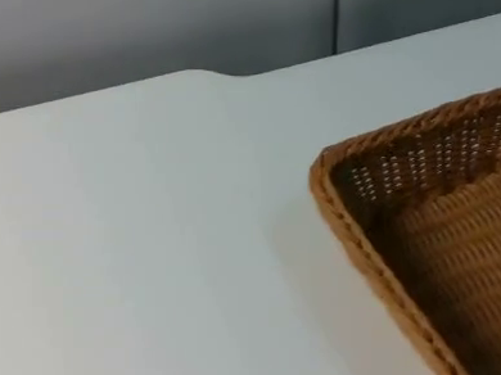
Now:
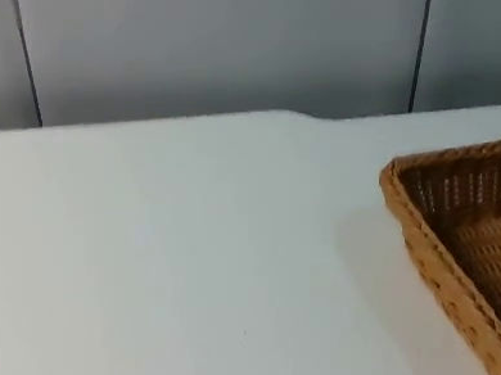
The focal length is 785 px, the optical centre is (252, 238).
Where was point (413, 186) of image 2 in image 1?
[347, 181]
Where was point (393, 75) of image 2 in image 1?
[311, 7]
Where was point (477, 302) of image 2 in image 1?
[433, 347]
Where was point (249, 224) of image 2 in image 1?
[168, 238]
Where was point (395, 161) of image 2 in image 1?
[324, 154]
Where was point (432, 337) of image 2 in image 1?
[386, 365]
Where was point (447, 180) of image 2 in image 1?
[385, 163]
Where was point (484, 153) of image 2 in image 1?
[424, 126]
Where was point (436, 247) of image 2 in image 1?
[380, 271]
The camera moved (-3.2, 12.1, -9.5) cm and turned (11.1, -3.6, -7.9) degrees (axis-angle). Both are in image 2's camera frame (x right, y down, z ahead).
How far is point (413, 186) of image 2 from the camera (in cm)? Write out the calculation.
In image 1: (347, 181)
Lens distortion: small
Without the rotation = (347, 181) rotated by (-11.1, 3.6, 7.9) degrees = (395, 351)
Shift in y = 351 - 186 = 165 px
Pixels from centre = 351 - 238 = 113 px
Depth = (focal length · move down - pixels from centre · move ahead) / shift = (785 · 12.1 - 113 · (-9.5)) / 165 = (9498.5 - (-1073.5)) / 165 = 10572 / 165 = 64.1 cm
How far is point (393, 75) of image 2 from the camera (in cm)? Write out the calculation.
In image 1: (311, 7)
Lens distortion: small
Without the rotation = (311, 7) rotated by (-11.1, 3.6, 7.9) degrees = (378, 177)
Shift in y = 177 - 75 = 102 px
Pixels from centre = 177 - 238 = -61 px
Depth = (focal length · move down - pixels from centre · move ahead) / shift = (785 · 12.1 - (-61) · (-9.5)) / 102 = (9498.5 - 579.5) / 102 = 8919 / 102 = 87.4 cm
